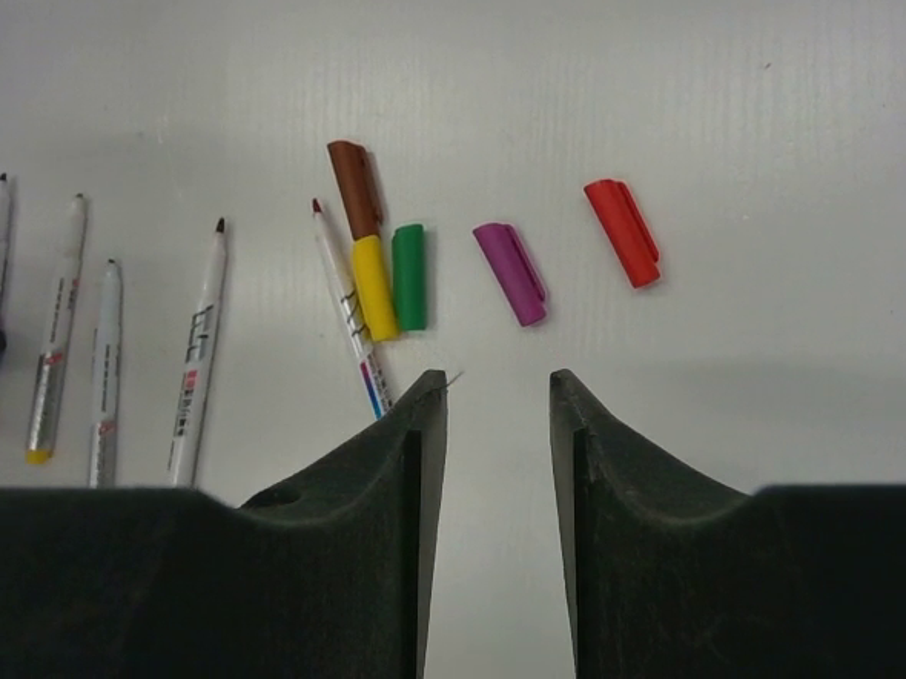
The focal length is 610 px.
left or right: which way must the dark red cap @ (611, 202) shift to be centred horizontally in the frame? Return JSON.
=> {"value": "left"}
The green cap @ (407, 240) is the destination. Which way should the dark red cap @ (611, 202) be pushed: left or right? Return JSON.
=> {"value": "left"}
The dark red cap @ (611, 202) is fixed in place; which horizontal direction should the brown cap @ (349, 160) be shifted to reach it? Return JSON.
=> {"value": "right"}
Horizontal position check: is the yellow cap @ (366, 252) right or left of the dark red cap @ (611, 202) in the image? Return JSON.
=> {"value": "left"}
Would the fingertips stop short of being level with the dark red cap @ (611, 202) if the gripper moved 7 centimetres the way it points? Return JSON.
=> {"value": true}
